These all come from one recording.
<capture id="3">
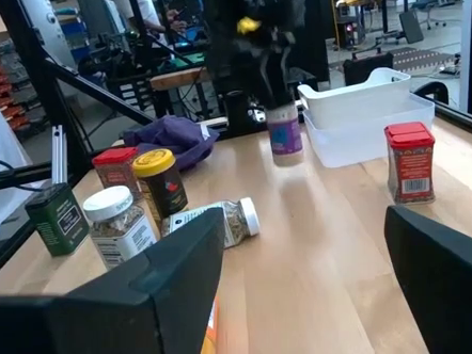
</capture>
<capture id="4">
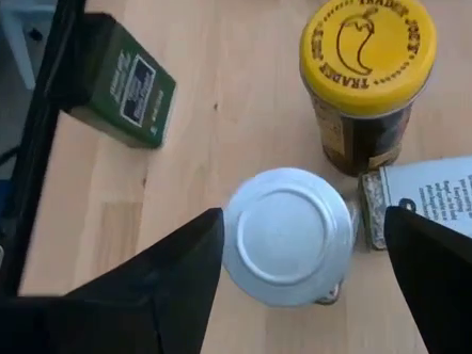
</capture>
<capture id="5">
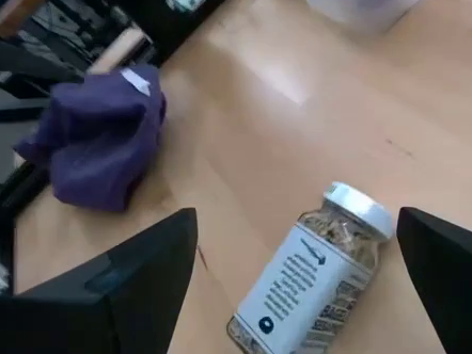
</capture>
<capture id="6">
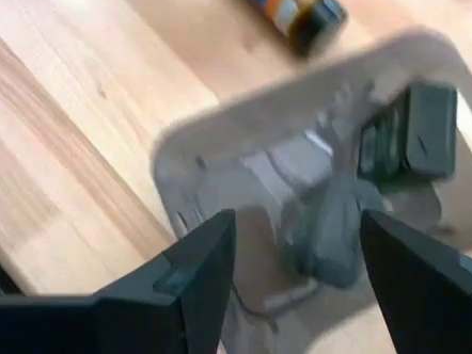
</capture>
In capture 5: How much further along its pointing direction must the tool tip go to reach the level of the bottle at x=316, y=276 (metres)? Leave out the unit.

0.054

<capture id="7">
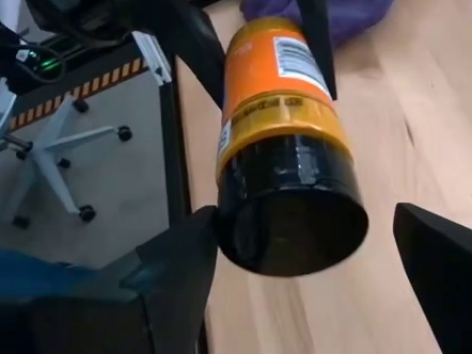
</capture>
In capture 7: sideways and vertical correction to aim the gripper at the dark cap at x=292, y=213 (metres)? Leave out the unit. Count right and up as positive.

-0.005, 0.009

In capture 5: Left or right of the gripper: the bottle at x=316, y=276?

right

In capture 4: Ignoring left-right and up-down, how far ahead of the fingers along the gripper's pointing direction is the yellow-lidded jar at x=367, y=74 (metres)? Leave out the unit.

0.028

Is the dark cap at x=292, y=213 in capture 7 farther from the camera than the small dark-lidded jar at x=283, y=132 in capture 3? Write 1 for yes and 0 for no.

0

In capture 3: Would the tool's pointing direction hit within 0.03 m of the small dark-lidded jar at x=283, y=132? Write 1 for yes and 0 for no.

0

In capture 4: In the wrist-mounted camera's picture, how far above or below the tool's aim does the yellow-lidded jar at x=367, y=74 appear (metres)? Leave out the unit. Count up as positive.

0.042

